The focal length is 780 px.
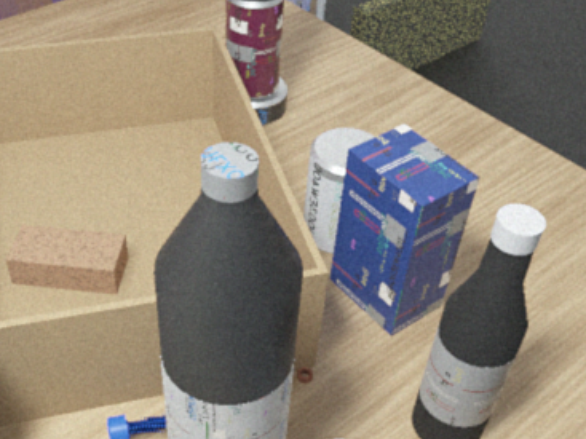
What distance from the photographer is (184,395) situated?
48.1 cm

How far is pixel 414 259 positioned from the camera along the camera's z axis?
665mm

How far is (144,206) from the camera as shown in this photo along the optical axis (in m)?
0.838

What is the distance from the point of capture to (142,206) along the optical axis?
83.8cm

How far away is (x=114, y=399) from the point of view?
2.119 feet

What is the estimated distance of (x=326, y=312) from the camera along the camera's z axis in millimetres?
746

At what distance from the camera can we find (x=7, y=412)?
2.024 feet

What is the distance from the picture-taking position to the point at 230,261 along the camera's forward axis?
415 millimetres
